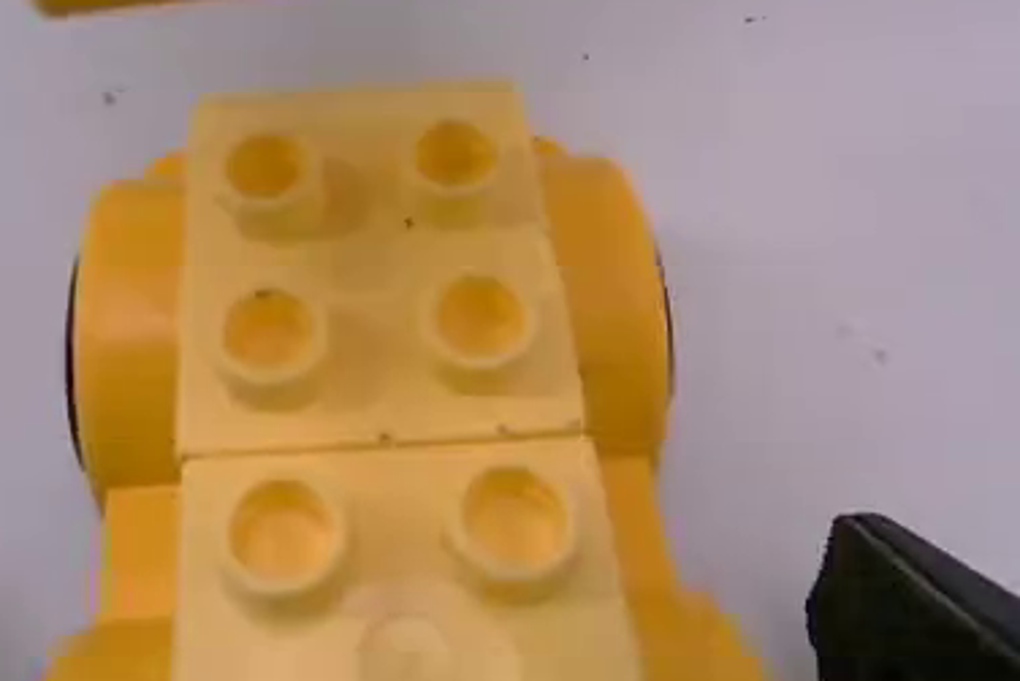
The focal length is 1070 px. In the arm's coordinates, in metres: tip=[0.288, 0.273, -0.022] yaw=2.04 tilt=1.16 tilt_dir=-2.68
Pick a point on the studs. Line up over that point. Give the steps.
Studs: pixel (272, 332)
Spot straight below the gripper: (382, 581)
Error right in the picture ≈ -0.009 m
Error up in the picture ≈ 0.013 m
Picture right, in the arm's axes = (cos(yaw), sin(yaw)) = (cos(2.04), sin(2.04)) = (-0.452, 0.892)
Picture up, in the arm's axes = (-sin(yaw), cos(yaw)) = (-0.892, -0.452)
Move = error right · picture right + error up · picture up = -0.009 · (-0.452, 0.892) + 0.013 · (-0.892, -0.452) = (-0.008, -0.014) m
New position = tip + move = (0.288, 0.273) + (-0.008, -0.014) = (0.280, 0.259) m
Distance to move = √((-0.008)² + (-0.014)²) = 0.016 m
Lined up before the move (within 0.02 m)? 0.016 < 0.02, so yes
